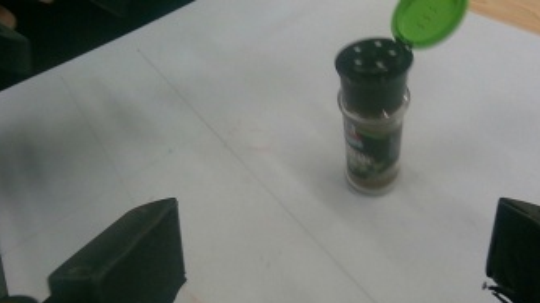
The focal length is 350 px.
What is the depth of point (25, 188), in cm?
32.1
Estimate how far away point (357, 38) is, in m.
0.38
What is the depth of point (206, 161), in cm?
30.7
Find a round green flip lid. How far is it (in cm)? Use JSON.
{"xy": [425, 20], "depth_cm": 19.1}
